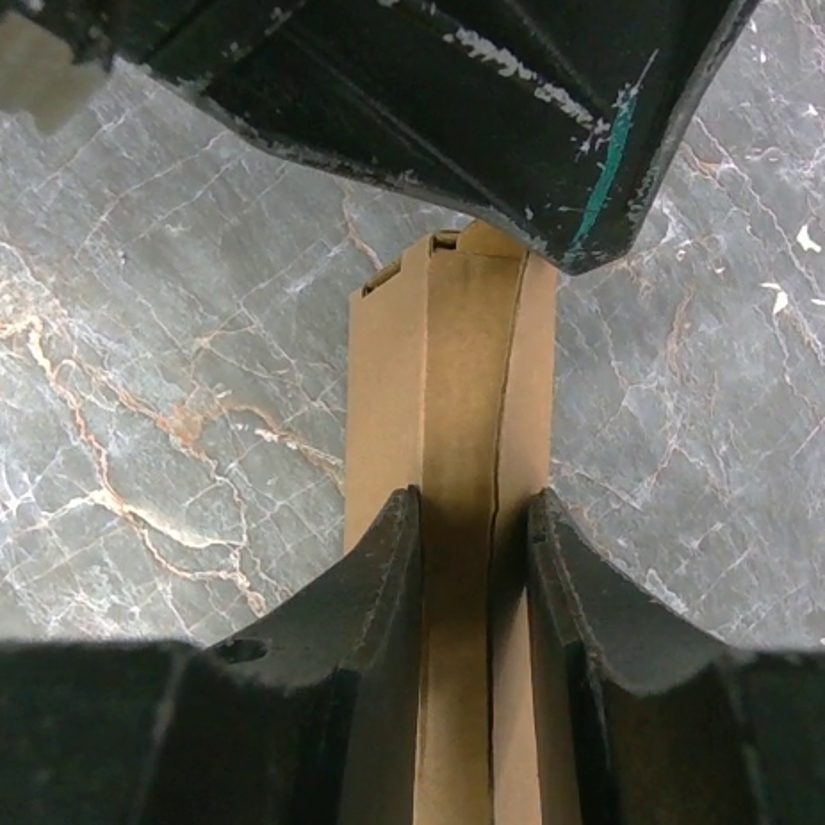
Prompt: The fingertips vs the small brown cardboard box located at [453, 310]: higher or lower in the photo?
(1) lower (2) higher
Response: (1) lower

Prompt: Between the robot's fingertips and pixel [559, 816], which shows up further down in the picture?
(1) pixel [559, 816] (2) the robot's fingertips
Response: (1) pixel [559, 816]

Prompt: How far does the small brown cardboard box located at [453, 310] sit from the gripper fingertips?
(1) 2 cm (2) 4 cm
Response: (2) 4 cm

